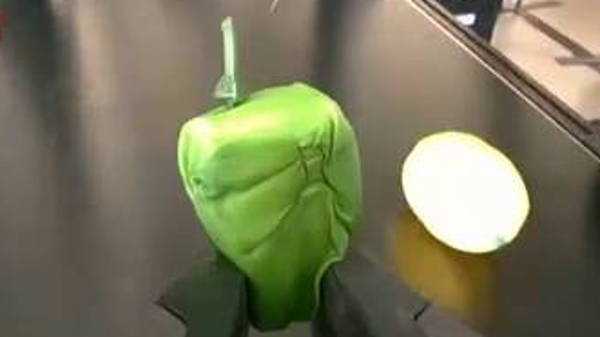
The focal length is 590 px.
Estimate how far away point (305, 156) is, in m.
0.084
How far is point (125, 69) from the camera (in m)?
0.426
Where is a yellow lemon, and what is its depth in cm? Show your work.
Pixel: (464, 189)
Endpoints: (412, 152), (518, 232)
Size in the image = √((518 − 412)² + (232 − 152)²) = 133 px
Actual size ≈ 6.1 cm
Distance = focal length × actual size ÷ size in the image = 590 × 6.1 ÷ 133 = 27.1 cm
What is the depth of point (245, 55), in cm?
44.6
